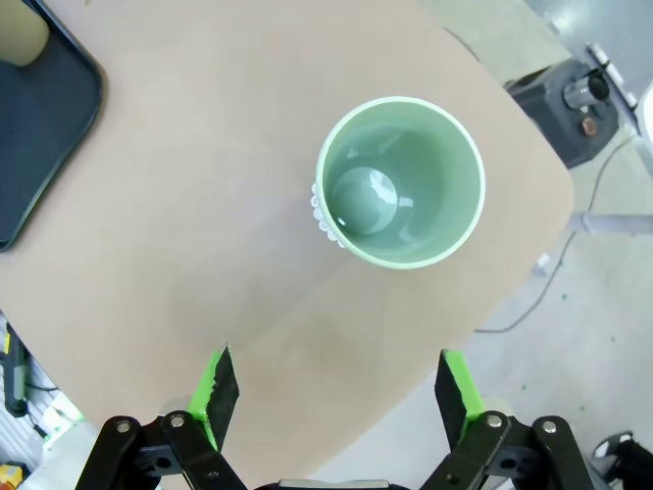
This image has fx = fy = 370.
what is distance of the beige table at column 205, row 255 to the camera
Approximately 0.336 meters.
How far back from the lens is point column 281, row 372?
Approximately 0.349 meters.
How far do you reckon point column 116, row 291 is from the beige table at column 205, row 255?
Approximately 0.108 meters.
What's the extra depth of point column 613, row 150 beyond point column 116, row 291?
Approximately 0.892 meters.
